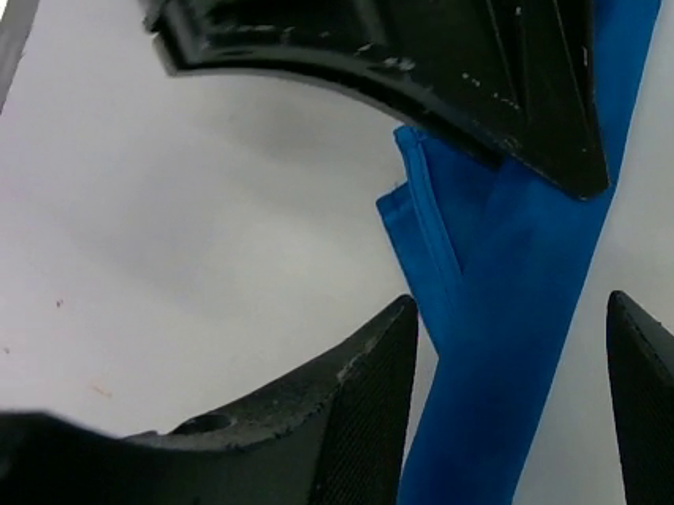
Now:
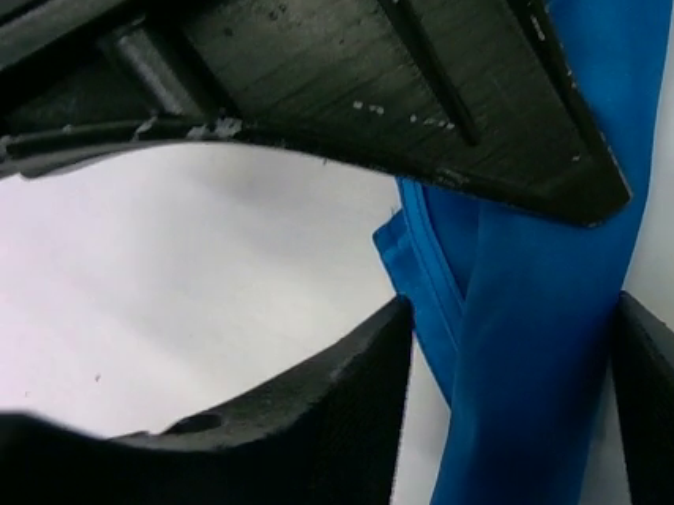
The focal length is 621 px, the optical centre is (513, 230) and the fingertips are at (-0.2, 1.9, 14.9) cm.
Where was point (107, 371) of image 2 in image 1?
[71, 298]
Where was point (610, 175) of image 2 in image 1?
[600, 166]
